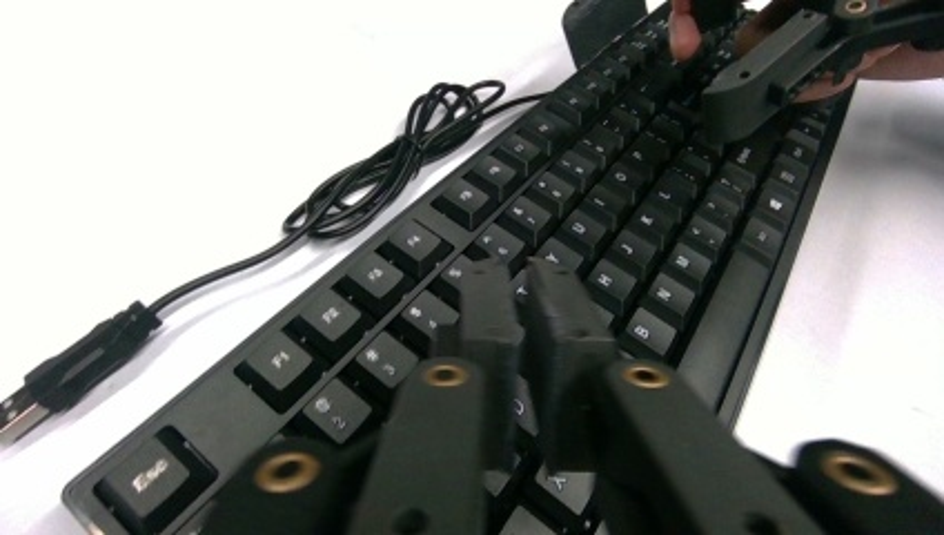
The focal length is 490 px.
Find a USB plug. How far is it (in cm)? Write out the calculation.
Pixel: (67, 375)
Edges: (59, 355), (86, 391)
Size in pixels = √((86 − 59)² + (391 − 355)²) = 45 px
Physical size ≈ 1.2 cm
Depth = focal length × physical size / size in pixels = 490 × 1.2 / 45 = 13.1 cm
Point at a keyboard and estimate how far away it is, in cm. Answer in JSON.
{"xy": [602, 190], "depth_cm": 19.4}
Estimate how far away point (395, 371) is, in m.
0.136
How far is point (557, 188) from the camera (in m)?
0.190
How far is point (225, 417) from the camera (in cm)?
12.4
